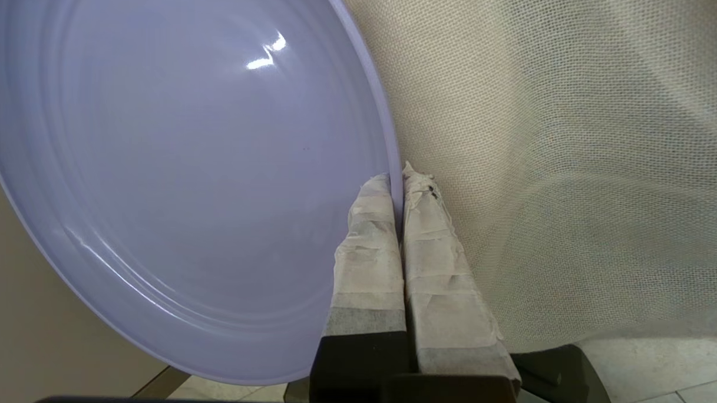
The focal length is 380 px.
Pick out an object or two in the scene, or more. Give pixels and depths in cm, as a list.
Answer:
- white cloth (576, 167): 11.1 cm

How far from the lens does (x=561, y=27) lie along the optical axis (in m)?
0.09

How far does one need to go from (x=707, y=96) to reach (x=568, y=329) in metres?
0.10

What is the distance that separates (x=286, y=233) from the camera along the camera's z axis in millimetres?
169

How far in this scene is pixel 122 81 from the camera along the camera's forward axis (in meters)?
0.17

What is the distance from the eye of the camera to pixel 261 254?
0.588 feet

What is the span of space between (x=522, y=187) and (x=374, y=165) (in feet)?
0.16

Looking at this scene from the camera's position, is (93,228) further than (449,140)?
Yes

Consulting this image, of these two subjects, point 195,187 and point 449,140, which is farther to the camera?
point 195,187

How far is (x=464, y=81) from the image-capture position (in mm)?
106

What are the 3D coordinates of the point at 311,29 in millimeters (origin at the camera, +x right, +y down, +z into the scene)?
(-15, -57, 127)

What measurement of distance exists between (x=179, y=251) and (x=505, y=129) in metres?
0.17

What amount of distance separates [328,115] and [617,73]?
88 mm

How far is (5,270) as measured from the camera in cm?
20.0

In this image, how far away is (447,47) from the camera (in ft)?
0.34

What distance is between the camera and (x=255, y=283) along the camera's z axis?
18.4 cm

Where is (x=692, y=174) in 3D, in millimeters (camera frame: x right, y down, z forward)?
(85, -7, 94)

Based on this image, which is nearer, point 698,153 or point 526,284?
point 698,153
